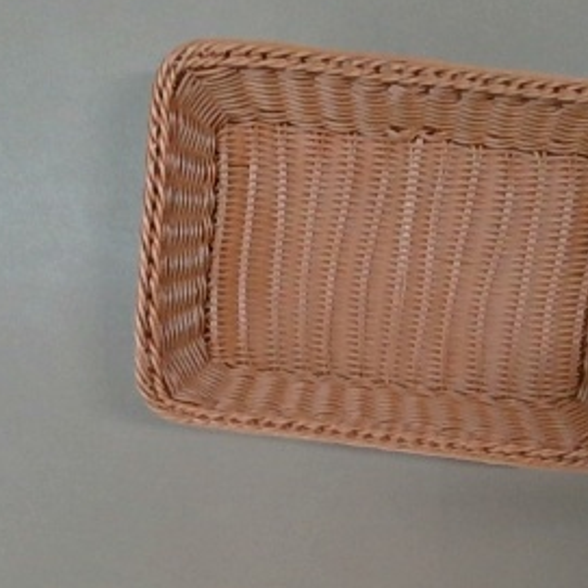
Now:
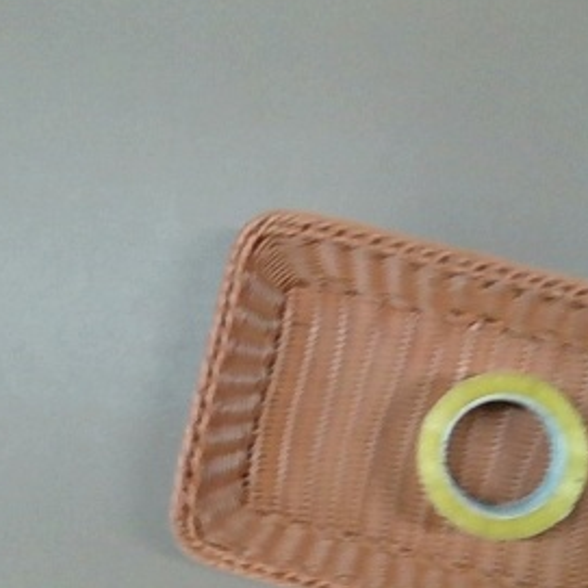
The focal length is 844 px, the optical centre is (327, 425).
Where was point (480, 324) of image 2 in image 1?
[423, 137]
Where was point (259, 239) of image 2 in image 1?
[179, 75]
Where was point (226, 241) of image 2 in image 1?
[145, 86]
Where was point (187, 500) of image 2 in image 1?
[151, 361]
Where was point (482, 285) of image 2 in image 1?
[420, 92]
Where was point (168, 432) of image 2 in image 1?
[119, 299]
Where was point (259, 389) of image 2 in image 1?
[205, 239]
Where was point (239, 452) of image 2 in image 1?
[196, 307]
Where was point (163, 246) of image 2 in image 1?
[78, 100]
